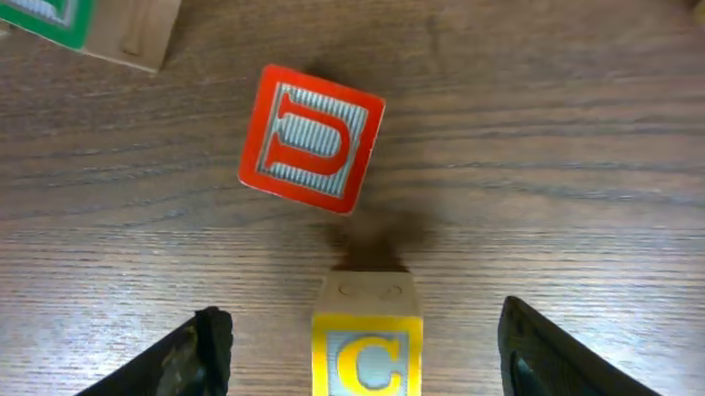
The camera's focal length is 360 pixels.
Prompt: Does a 2 in opening suffice to grasp the red-framed cube located at (x=316, y=119) across its width? Answer yes or no.
Response: Yes

Prompt: depth from camera for the yellow-faced cube located at (x=368, y=322)
(in inches) A rough figure will do.
Response: 4 in

